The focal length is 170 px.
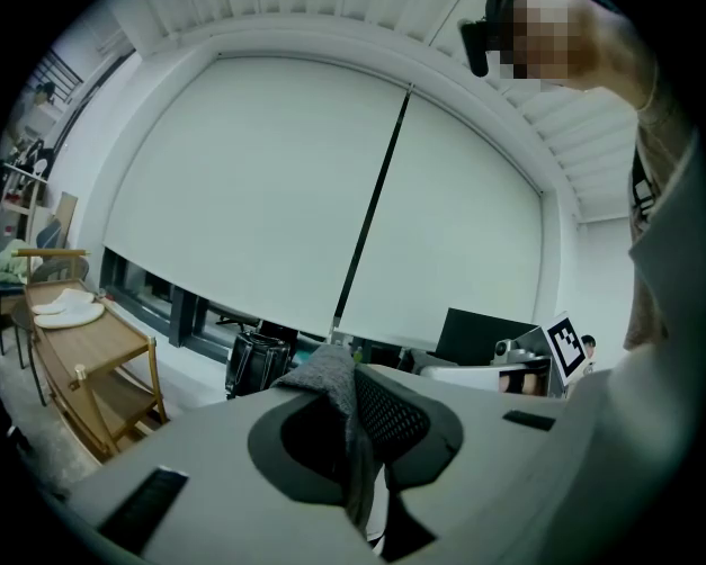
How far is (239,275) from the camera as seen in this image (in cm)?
67.7

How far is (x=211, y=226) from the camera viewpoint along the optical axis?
64.0cm

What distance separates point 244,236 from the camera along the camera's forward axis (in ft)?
2.22

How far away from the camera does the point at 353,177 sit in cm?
75.7

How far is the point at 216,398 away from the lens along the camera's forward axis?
0.51 m

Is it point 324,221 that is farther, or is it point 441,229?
point 441,229

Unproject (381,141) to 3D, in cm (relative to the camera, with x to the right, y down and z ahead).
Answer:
(15.5, -78.6, 77.7)

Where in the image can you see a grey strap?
[330, 380]

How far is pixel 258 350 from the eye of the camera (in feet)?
2.01

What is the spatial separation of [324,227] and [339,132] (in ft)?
1.84

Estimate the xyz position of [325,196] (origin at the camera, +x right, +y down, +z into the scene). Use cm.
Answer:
(-12.6, -40.2, 73.7)

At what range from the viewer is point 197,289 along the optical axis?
637mm

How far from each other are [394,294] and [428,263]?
0.824 feet

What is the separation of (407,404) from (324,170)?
909 millimetres

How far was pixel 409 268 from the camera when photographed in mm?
828

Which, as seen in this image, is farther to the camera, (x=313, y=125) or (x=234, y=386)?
(x=313, y=125)

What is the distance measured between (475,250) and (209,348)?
5.497ft

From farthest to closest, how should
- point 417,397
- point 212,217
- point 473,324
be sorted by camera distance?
point 212,217
point 473,324
point 417,397
